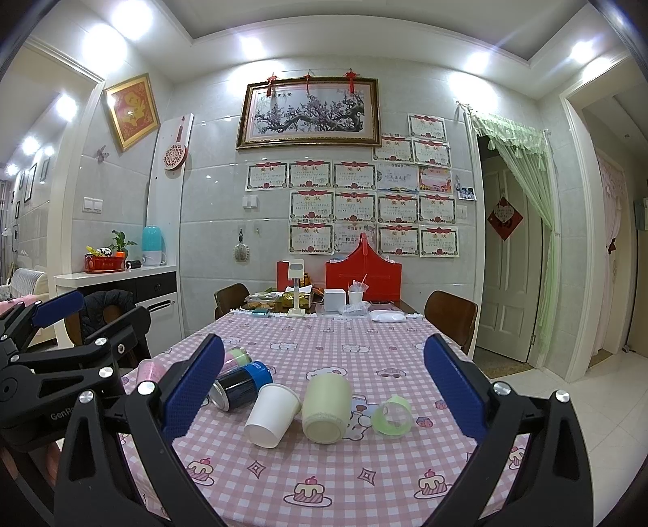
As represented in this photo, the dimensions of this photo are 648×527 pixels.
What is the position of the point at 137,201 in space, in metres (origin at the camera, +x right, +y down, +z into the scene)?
(-1.378, -0.472, 1.445)

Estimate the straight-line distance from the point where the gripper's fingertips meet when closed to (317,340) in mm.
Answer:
648

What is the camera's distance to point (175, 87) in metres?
1.524

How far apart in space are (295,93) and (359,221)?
1.034 m

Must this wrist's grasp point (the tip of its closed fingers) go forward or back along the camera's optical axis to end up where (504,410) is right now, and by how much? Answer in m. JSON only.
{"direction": "back", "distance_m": 0.077}

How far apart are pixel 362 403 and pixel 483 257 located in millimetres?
1494

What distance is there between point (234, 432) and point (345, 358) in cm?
36.7

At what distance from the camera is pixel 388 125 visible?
56.94 inches

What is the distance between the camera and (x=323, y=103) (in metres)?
1.451

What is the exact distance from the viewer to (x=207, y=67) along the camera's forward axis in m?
1.437

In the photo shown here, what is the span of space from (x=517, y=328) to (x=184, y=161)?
3.145 meters

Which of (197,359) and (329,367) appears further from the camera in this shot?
(329,367)

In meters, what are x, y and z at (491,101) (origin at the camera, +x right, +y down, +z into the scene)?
(1.397, -1.351, 1.375)

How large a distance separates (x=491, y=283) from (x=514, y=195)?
90.4cm

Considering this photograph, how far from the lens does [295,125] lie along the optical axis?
1.474 metres

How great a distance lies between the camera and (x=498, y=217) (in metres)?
1.971

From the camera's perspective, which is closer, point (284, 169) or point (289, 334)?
point (289, 334)

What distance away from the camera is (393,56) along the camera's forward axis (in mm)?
1388

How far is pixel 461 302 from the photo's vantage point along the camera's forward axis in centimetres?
93.5

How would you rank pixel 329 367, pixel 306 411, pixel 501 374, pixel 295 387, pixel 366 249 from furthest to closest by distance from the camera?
pixel 501 374 > pixel 366 249 > pixel 329 367 > pixel 295 387 > pixel 306 411

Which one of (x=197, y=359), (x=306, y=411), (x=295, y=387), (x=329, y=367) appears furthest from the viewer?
(x=329, y=367)

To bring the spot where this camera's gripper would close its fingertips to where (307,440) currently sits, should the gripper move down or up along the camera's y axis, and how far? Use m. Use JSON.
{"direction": "down", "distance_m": 0.224}

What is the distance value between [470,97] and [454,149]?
58.1 cm

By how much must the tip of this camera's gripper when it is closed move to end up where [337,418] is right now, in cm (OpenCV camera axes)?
(1.9, 16.9, 16.1)

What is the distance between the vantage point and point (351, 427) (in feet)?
1.114

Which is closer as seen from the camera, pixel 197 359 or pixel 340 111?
pixel 197 359

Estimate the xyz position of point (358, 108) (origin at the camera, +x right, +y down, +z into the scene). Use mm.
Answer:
(238, -1053, 1439)
